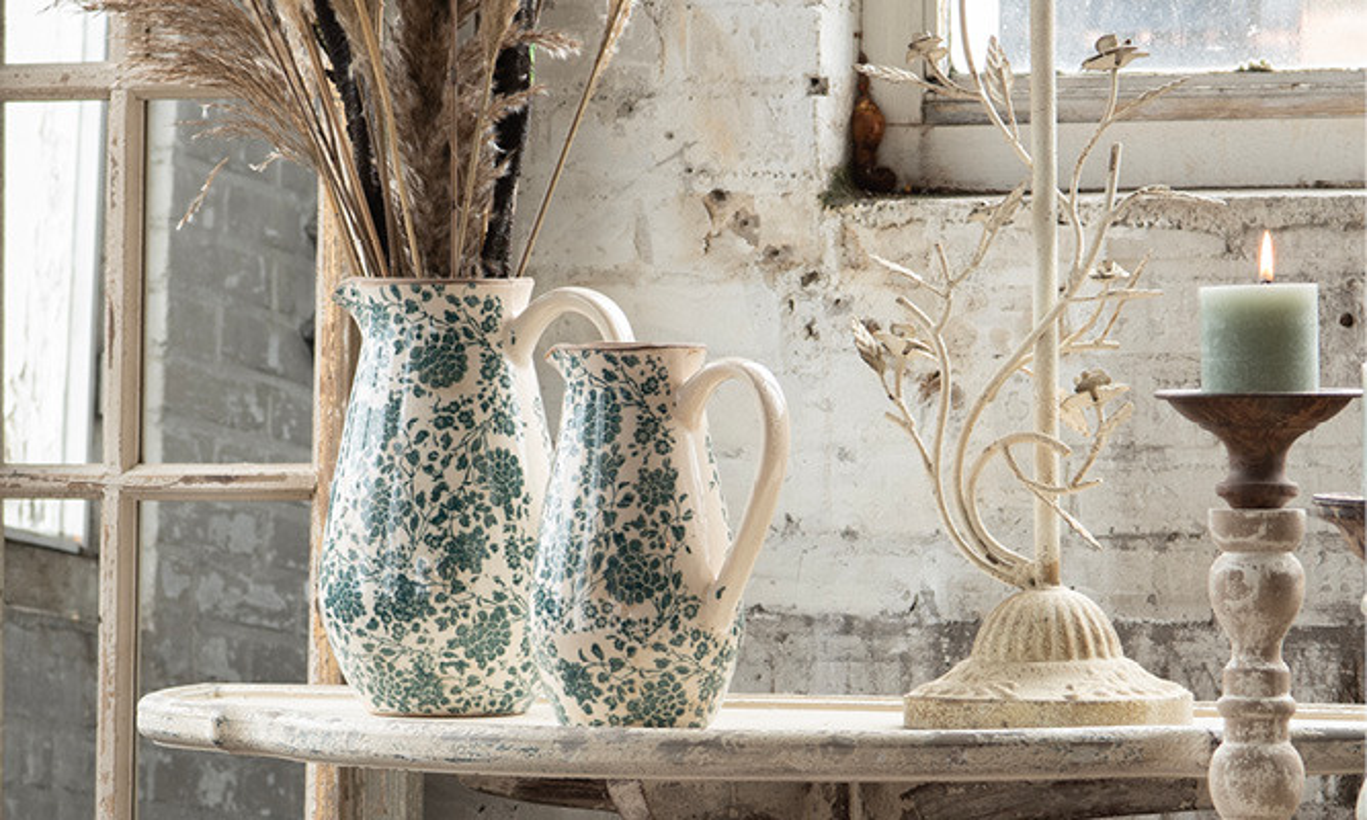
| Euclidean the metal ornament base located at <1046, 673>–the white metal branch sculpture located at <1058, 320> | 0.22 metres |
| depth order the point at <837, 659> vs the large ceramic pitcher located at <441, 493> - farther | The point at <837, 659> |
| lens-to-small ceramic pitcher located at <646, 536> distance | 1.69 metres |
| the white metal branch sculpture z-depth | 1.79 metres |
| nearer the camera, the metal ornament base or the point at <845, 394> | The metal ornament base |
